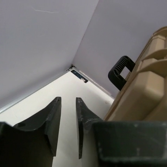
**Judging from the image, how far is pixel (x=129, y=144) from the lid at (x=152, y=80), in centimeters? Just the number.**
14.2

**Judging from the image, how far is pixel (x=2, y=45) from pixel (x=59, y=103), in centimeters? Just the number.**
29.7

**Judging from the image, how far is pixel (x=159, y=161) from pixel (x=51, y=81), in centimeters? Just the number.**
66.1

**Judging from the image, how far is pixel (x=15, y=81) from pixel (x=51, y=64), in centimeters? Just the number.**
19.0

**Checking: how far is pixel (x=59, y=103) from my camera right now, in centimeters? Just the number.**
14.2

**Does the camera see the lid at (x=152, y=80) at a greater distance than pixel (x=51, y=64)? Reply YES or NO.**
NO

